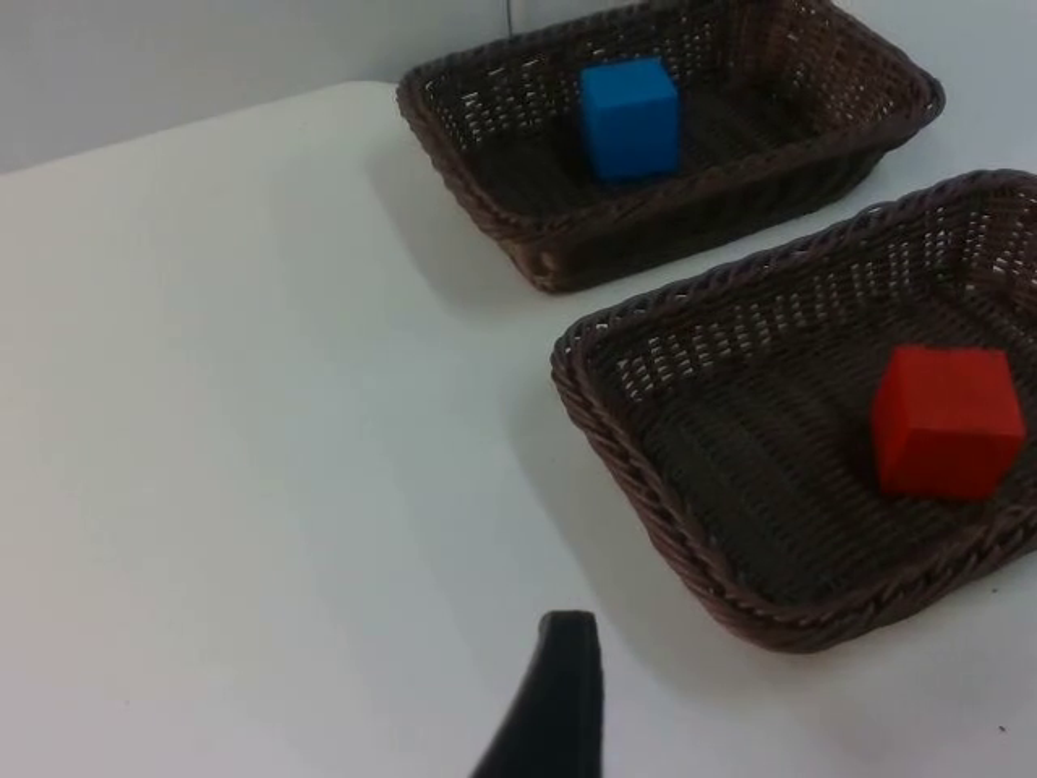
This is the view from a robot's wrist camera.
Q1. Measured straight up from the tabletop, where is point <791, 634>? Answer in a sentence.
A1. Point <791, 634> is 0.059 m above the tabletop.

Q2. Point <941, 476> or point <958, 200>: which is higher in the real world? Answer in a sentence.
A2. The one that's higher is point <958, 200>.

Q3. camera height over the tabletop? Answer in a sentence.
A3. The lens's height over the tabletop is 0.399 m.

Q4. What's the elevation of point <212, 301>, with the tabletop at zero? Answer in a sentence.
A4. Relative to the tabletop, the height of point <212, 301> is 0.000 m.

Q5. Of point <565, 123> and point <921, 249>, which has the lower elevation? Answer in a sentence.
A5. The one that's lower is point <565, 123>.

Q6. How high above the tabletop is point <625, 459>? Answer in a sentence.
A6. Point <625, 459> is 0.062 m above the tabletop.

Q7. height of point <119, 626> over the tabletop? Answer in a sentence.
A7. Measured up from the tabletop, point <119, 626> is at 0.000 m.

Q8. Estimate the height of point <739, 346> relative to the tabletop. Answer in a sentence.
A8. Relative to the tabletop, the height of point <739, 346> is 0.025 m.

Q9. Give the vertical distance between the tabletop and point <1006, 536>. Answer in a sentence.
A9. Point <1006, 536> is 0.056 m above the tabletop.

